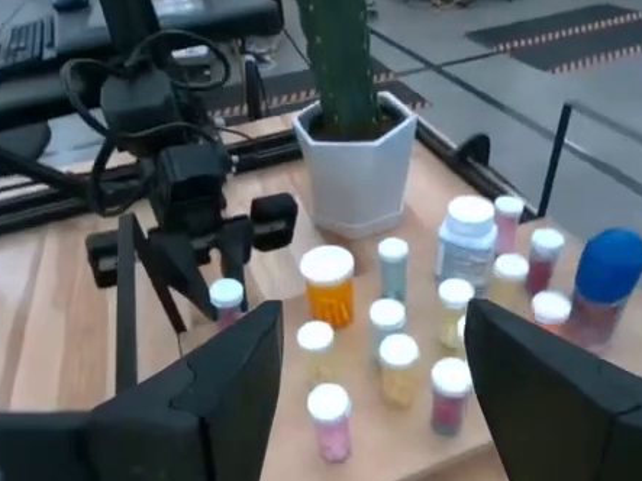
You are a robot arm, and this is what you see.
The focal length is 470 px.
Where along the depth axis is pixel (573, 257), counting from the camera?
It's roughly 46.8cm from the lens.
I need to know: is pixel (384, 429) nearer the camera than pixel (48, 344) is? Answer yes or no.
Yes.
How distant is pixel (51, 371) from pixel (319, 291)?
About 29.7cm, straight-line.
